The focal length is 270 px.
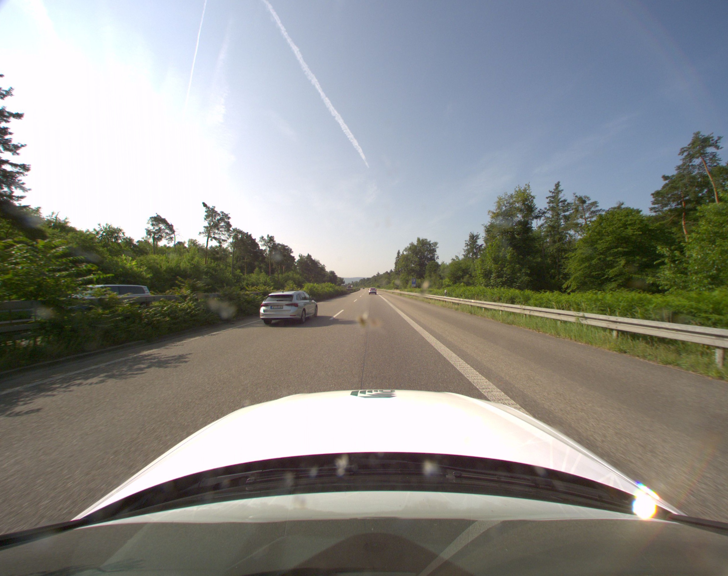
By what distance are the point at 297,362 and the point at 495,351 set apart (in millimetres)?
4487

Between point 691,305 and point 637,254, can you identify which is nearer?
point 691,305

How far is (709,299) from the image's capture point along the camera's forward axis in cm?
582

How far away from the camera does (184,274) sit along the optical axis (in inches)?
1859

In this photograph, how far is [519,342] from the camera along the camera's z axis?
7.37 m

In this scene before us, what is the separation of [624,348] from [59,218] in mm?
65695

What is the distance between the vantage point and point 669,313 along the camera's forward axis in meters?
6.54

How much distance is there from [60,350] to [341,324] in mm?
7925

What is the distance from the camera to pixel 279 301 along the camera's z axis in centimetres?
989

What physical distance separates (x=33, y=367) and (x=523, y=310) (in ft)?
44.9

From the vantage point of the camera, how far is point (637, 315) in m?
6.73

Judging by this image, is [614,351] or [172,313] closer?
[614,351]

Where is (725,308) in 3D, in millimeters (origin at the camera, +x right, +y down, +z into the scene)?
(7056, 425, 5391)

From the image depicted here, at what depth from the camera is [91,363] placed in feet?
19.6

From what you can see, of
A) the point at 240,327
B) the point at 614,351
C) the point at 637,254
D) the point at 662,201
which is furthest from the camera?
the point at 662,201

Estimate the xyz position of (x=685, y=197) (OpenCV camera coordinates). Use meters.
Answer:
(53.88, -14.91, 46.39)

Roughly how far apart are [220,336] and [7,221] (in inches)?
1279

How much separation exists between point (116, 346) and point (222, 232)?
6334 cm

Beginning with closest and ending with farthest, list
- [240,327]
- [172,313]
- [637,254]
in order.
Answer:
[172,313], [240,327], [637,254]

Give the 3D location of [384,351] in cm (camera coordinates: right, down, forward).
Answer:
(36, 153, 647)

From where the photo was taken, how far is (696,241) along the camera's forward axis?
32.3 ft

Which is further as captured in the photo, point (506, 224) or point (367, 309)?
point (506, 224)

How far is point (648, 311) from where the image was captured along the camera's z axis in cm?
664
